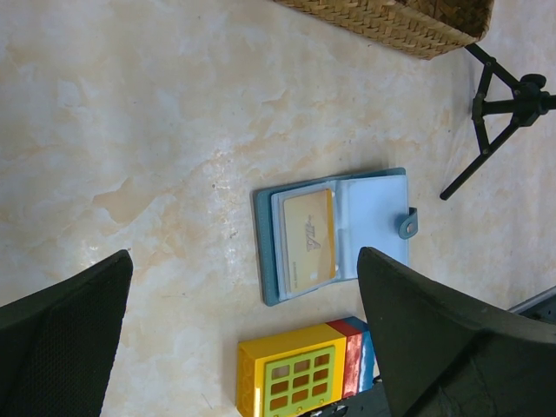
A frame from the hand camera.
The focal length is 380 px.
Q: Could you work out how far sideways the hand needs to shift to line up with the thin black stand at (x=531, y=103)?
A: right by 0.279 m
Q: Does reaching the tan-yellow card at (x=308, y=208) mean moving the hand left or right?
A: right
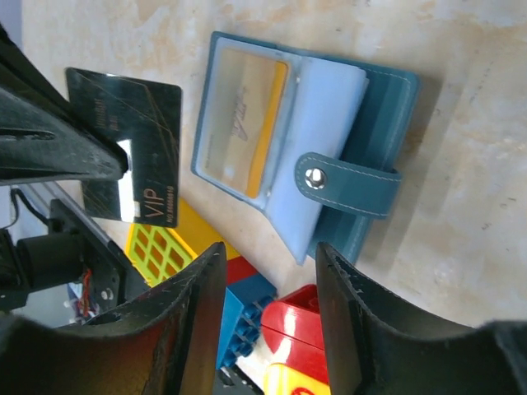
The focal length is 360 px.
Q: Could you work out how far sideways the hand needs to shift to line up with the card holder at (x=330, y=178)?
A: right by 0.026 m
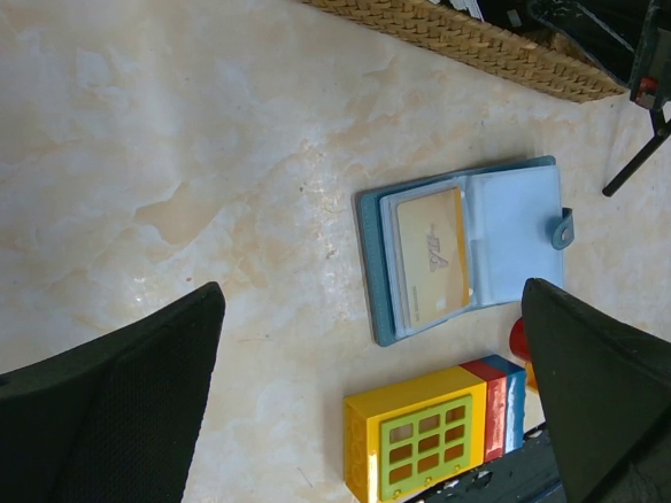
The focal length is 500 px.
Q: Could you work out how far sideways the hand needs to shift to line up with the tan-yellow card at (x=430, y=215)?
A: right by 0.035 m
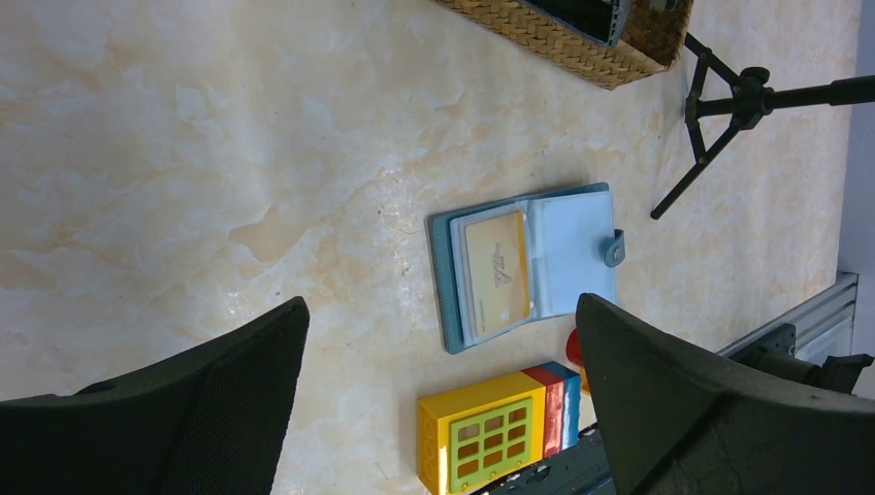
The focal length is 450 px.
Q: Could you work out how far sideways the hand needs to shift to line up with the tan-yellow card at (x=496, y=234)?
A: right by 0.037 m
